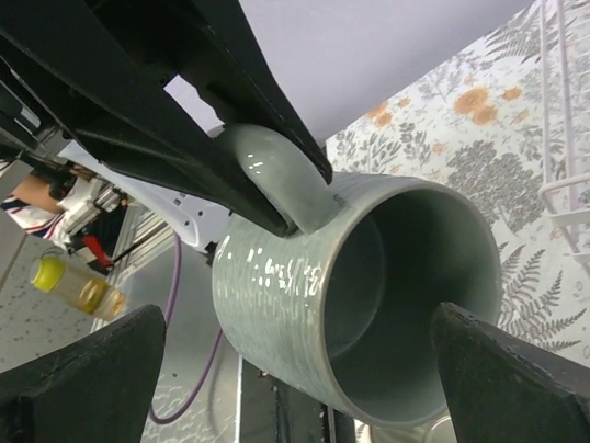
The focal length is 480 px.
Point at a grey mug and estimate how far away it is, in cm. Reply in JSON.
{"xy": [358, 300], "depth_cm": 23.9}
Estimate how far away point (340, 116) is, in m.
0.823
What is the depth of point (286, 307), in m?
0.163
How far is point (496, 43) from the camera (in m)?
0.643
